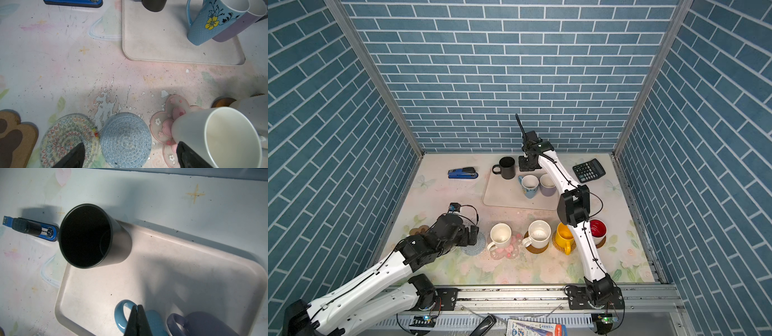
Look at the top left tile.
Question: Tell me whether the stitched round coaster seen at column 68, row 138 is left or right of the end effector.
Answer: left

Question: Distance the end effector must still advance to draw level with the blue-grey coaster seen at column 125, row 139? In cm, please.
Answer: 7.3 centimeters

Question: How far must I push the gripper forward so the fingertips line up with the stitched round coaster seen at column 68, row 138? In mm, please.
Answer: 67 millimeters

